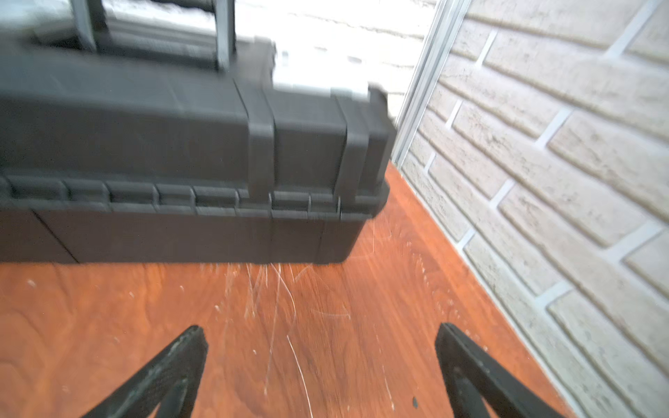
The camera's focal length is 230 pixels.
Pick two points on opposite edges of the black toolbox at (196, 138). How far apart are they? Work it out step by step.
Real size ≈ 16.8 cm
Opposite edges: (194, 261), (198, 68)
Size in the image = √((198 − 194)² + (261 − 68)²) = 193 px
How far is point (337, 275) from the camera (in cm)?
27.3
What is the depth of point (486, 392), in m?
0.068
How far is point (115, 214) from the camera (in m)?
0.183
